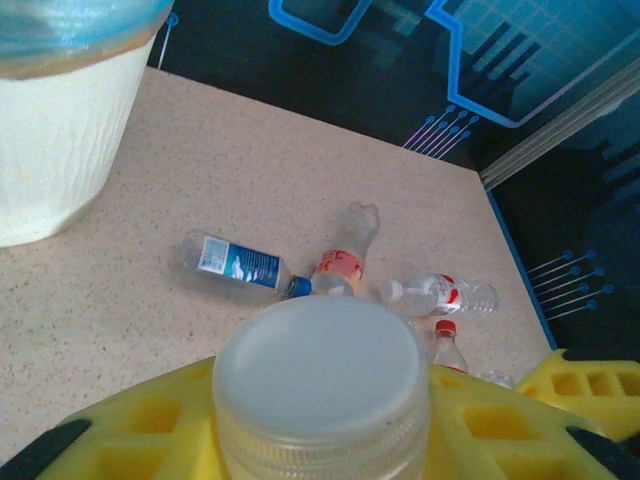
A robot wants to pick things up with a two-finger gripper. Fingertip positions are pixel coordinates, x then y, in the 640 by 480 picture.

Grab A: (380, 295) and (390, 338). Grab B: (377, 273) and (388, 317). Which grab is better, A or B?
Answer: B

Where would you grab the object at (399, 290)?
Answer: [[381, 272], [385, 319]]

